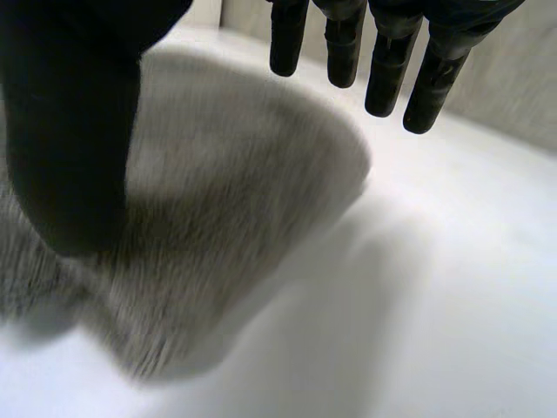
What's the depth of pixel 405,236 in this frame? Answer in a sentence. Answer: Pixel 405,236 sits about 22.9 cm away.
What's the depth of pixel 534,265 in this frame? Answer in a sentence. Answer: Pixel 534,265 sits about 23.3 cm away.
What's the depth of pixel 523,19 in this frame? Answer in a sentence. Answer: Pixel 523,19 sits about 48.6 cm away.
What's the depth of pixel 433,318 in this frame? Answer in a sentence. Answer: Pixel 433,318 sits about 17.5 cm away.
What's the depth of pixel 377,201 in this frame? Answer in a sentence. Answer: Pixel 377,201 sits about 26.0 cm away.
What's the depth of pixel 350,249 in this frame? Answer in a sentence. Answer: Pixel 350,249 sits about 20.8 cm away.
Could you tell me how far apart pixel 433,318 and pixel 350,249 really are? Answer in a sentence. Answer: It's about 5.8 cm.
